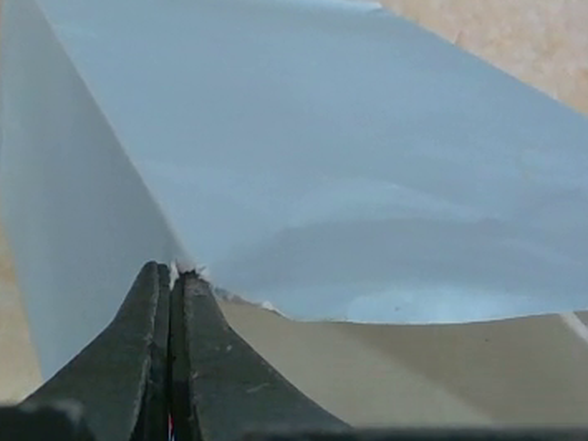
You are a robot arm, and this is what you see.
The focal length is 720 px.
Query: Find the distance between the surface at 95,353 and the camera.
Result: 3.7 inches
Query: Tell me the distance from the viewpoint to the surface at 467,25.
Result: 21.9 inches
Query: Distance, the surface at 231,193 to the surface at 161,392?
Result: 3.4 inches
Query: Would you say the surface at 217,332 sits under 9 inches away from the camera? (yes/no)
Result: yes
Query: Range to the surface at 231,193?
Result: 6.5 inches
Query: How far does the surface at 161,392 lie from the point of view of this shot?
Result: 3.3 inches
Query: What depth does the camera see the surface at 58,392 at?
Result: 3.2 inches
